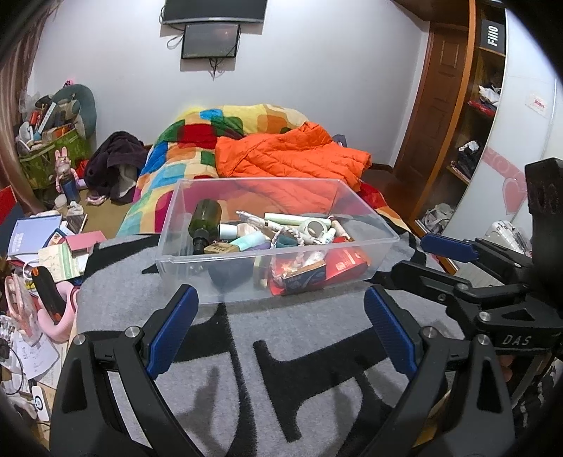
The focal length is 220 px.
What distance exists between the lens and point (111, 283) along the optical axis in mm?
199

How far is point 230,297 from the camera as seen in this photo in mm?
214

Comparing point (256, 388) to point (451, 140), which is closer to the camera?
point (256, 388)

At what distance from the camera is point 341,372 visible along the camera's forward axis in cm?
16.4

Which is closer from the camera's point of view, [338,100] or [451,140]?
[451,140]

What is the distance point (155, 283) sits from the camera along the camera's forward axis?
210 millimetres

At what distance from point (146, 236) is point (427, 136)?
2.431m

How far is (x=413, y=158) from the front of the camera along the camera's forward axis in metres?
1.972

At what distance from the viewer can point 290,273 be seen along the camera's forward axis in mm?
214

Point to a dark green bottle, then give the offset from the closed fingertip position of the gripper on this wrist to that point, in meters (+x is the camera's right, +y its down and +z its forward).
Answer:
(203, 219), offset (-0.100, -0.044, 0.134)

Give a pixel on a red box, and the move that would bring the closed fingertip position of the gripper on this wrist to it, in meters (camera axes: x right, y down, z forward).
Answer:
(346, 263), offset (0.072, 0.005, 0.099)

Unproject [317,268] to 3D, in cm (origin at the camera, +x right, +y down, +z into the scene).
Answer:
(3.8, 4.3, 22.1)

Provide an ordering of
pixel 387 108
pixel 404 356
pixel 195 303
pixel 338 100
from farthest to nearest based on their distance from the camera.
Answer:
pixel 387 108 > pixel 338 100 > pixel 195 303 > pixel 404 356

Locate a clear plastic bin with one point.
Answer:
[197,277]

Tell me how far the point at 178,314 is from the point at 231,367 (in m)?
0.115

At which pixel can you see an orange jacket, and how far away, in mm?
[291,154], 637 mm

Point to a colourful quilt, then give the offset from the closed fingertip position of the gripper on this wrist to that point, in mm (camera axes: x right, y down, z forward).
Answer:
(197,141), offset (-318, -361, 602)

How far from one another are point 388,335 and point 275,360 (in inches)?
5.17

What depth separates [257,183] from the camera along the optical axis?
1.030 ft

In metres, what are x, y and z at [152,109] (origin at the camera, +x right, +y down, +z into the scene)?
(-1.008, -0.918, 1.280)

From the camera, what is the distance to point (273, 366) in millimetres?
166

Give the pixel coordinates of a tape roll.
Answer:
[314, 227]

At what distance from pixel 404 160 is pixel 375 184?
53.2 cm
